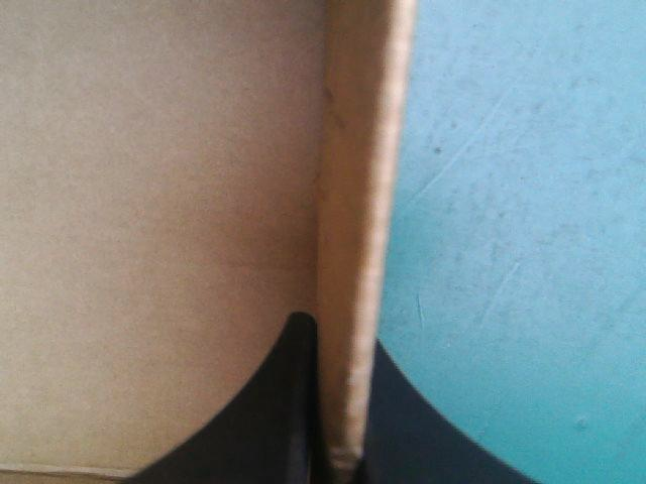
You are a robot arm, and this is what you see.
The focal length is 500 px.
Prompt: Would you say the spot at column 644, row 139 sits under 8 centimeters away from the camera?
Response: no

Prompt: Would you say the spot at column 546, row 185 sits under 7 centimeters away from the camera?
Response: no

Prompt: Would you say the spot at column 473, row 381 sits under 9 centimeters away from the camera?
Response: no

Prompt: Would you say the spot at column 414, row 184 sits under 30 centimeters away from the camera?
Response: yes

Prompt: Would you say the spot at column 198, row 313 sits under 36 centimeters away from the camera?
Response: yes

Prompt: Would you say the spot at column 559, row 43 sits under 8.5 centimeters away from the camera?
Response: no

